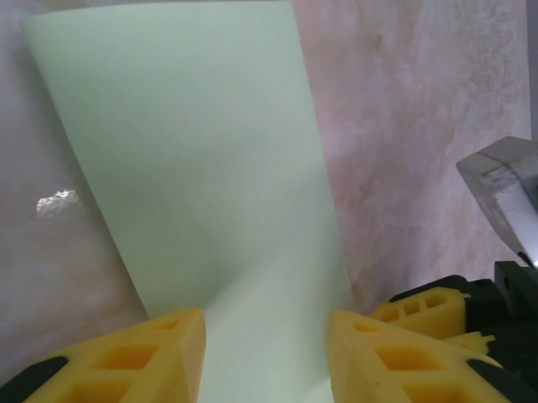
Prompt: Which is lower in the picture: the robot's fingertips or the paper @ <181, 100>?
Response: The robot's fingertips

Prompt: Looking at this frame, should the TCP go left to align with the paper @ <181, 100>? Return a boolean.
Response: True

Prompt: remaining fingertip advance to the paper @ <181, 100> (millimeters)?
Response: 38 millimeters

